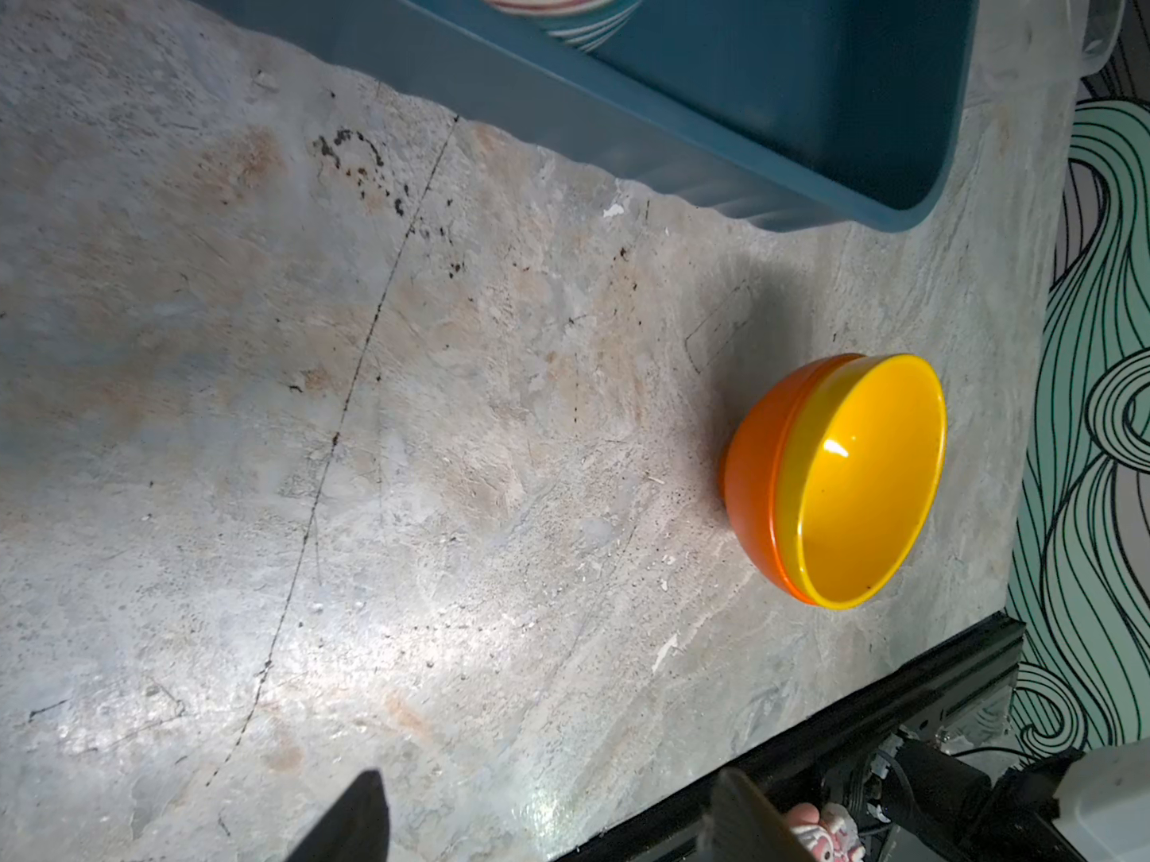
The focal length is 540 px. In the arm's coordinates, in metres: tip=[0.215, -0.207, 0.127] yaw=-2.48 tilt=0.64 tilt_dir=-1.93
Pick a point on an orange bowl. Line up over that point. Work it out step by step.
Orange bowl: pixel (756, 479)
Where the gripper would land: (364, 595)
Error right in the image ≈ 0.160 m
Error up in the image ≈ 0.034 m
Image right, in the arm's axes = (cos(yaw), sin(yaw)) = (cos(-2.48), sin(-2.48)) = (-0.789, -0.614)
Image up, in the arm's axes = (-sin(yaw), cos(yaw)) = (0.614, -0.789)
Move = error right × image right + error up × image up = 0.160 × (-0.789, -0.614) + 0.034 × (0.614, -0.789) = (-0.105, -0.125) m
Target = tip + move = (0.215, -0.207) + (-0.105, -0.125) = (0.110, -0.332) m
Distance to move = √((-0.105)² + (-0.125)²) = 0.163 m
Lined up already (within 0.02 m)? 0.163 ≥ 0.02, so no
